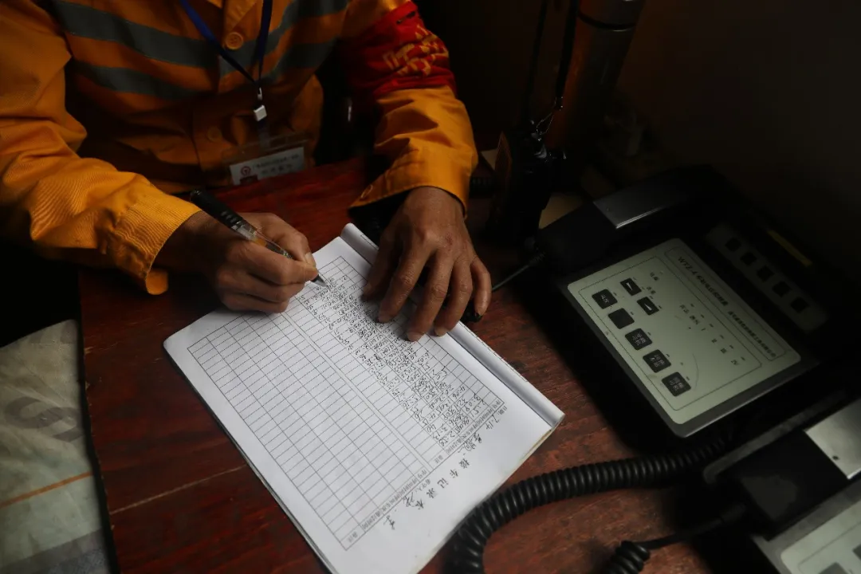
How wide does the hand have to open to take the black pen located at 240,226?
1.0 cm
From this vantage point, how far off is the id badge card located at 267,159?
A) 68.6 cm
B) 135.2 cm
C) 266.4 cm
A) 68.6 cm
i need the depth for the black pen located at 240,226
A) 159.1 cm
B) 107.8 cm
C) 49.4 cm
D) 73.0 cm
C) 49.4 cm
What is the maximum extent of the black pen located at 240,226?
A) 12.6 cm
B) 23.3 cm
A) 12.6 cm
